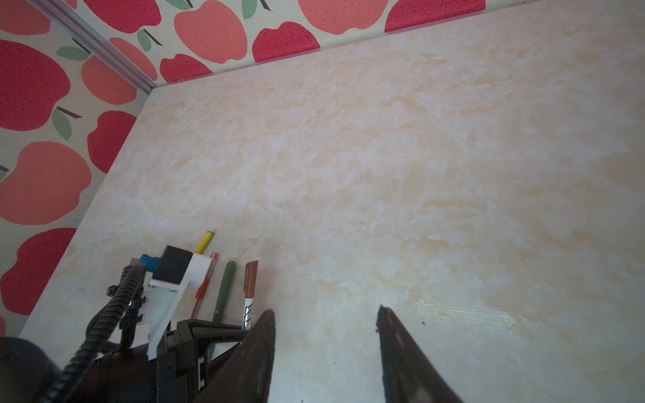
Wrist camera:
Check if the surface at <481, 319> is closer to camera than the surface at <72, 299>.
=> yes
which is deeper the surface at <198, 352> or the surface at <397, 267>
Use a full sentence.
=> Out of the surface at <198, 352> and the surface at <397, 267>, the one further from the camera is the surface at <397, 267>.
Find the depth of the surface at <568, 183>. Answer in mm. Use a full sentence.
=> From the lens, the surface at <568, 183> is about 265 millimetres away.
Could you estimate how far the surface at <170, 176> is from the camera, in mm? Use a full sentence.
=> The surface at <170, 176> appears at a camera distance of 507 millimetres.
Quick check: how far is the surface at <205, 155> from the surface at <481, 319>, in mm? Use a full sentence.
=> The segment joining the surface at <205, 155> and the surface at <481, 319> has a length of 541 millimetres.
Estimate the distance between the camera and the surface at <205, 155>. Answer in mm. Use a full sentence.
=> Seen from the camera, the surface at <205, 155> lies at a depth of 496 millimetres.
